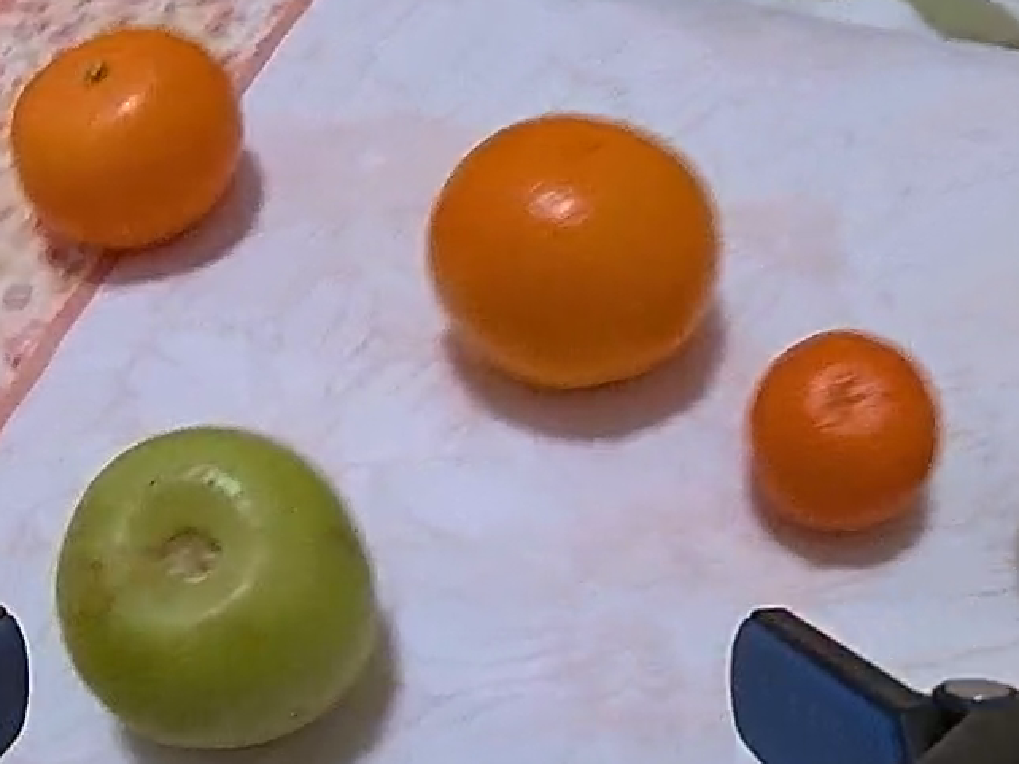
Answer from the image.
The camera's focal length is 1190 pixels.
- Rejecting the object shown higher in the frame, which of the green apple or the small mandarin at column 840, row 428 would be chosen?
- The green apple
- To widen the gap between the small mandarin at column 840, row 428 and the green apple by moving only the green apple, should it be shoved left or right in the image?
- Left
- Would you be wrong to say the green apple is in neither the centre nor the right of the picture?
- No
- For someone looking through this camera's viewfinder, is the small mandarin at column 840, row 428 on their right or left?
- Right
